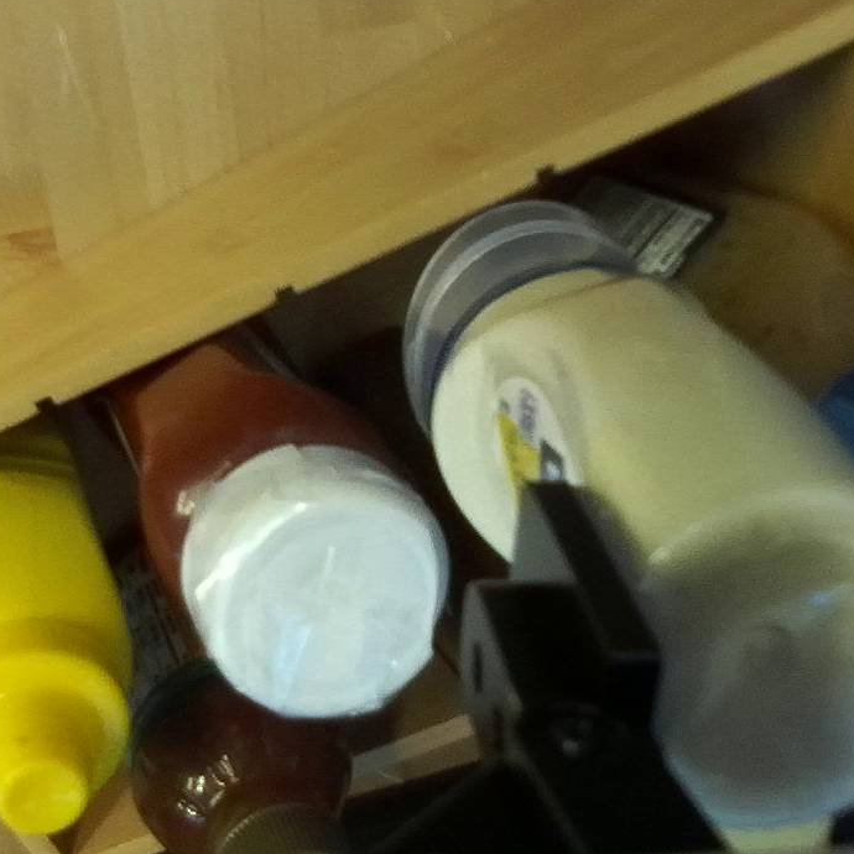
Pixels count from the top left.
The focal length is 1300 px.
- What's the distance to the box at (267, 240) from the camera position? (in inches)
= 12.2
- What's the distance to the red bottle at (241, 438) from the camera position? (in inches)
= 10.5
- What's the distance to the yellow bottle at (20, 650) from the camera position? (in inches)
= 10.3
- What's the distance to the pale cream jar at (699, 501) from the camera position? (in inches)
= 5.7
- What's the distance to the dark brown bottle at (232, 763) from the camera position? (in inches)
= 12.0
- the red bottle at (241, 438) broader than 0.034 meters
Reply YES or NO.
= YES.
